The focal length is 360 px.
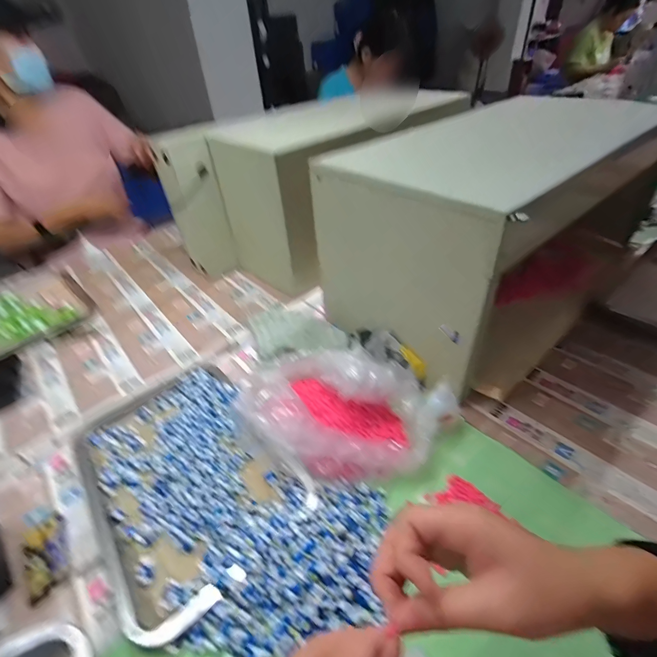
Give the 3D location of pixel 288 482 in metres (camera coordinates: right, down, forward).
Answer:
(-0.047, 0.179, 0.415)

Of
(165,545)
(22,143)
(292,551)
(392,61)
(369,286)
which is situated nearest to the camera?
(292,551)

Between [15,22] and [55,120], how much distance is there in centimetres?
21.5

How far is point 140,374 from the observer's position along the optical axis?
1.983 feet

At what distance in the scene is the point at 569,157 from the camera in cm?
82.9

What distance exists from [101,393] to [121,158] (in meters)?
0.910

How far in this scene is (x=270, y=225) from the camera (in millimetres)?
790

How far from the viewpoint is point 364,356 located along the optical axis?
18.43 inches

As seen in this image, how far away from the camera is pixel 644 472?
1.291ft

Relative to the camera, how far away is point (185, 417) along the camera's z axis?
502mm

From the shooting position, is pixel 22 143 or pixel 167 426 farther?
pixel 22 143

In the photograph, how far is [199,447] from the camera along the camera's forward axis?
45.8 cm

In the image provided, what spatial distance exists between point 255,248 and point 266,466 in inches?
20.78

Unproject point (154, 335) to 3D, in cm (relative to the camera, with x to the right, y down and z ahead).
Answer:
(-33.3, 1.3, 68.4)

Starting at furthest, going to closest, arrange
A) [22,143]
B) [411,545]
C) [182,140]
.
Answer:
1. [22,143]
2. [182,140]
3. [411,545]

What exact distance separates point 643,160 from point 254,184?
71.3 cm

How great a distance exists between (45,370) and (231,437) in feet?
1.307

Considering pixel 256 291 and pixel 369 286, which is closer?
pixel 369 286

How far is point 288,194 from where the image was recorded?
0.587m

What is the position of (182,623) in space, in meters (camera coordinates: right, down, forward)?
(-0.131, 0.265, 0.320)

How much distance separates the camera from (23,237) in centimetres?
103.8

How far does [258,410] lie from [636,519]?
418 mm

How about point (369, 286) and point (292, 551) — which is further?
point (369, 286)
